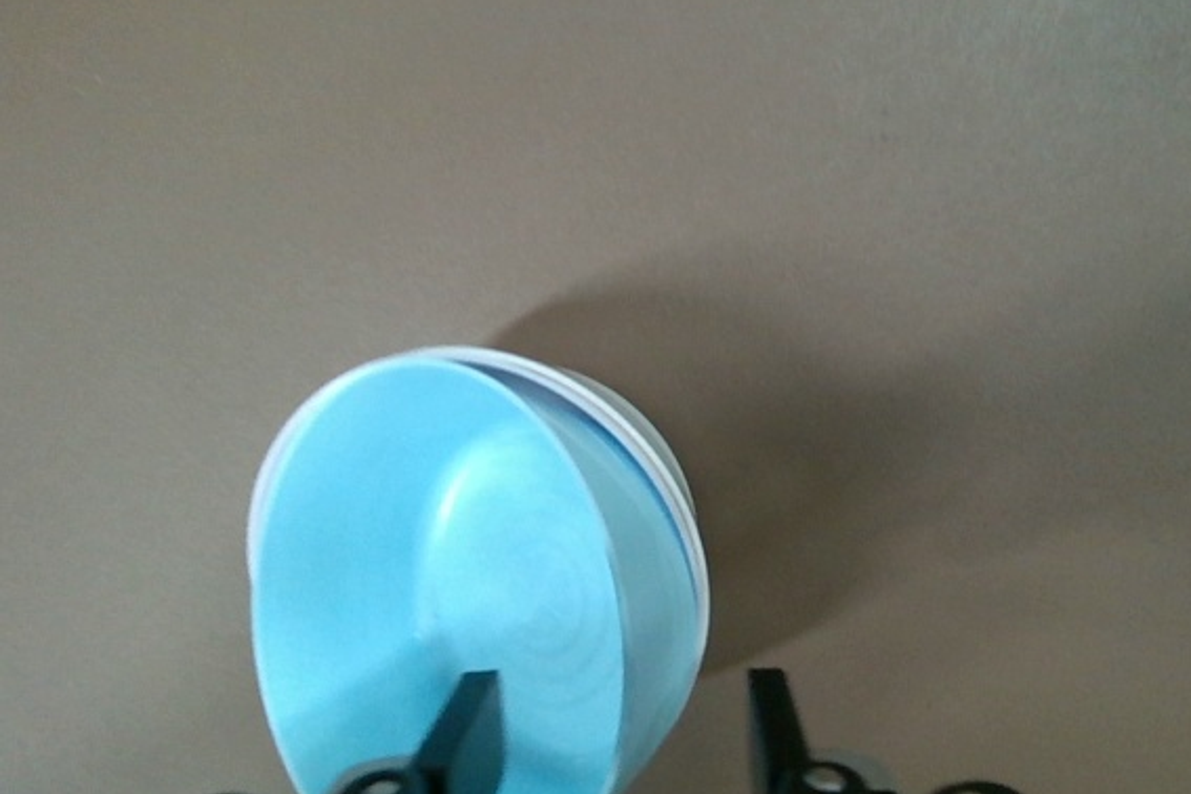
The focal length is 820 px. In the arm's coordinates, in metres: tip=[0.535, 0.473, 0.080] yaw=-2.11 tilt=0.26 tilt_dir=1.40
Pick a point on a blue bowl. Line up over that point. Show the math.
Blue bowl: pixel (452, 601)
Where the gripper would land: (623, 710)
Error right in the image: about -0.068 m
Error up in the image: about -0.007 m (measured in the arm's xy plane; from this camera angle, the point appears above the landing spot)
Image right, in the arm's axes = (cos(yaw), sin(yaw)) = (cos(-2.11), sin(-2.11)) = (-0.513, -0.858)
Image up, in the arm's axes = (-sin(yaw), cos(yaw)) = (0.858, -0.513)
Move = error right * image right + error up * image up = -0.068 * (-0.513, -0.858) + (-0.007) * (0.858, -0.513) = (0.029, 0.062) m
Goal = tip + move = (0.535, 0.473) + (0.029, 0.062) = (0.564, 0.535) m
Length of the move = sqrt(0.029^2 + 0.062^2) = 0.068 m
Lined up to begin with (within 0.02 m)? 0.068 >= 0.02, so no
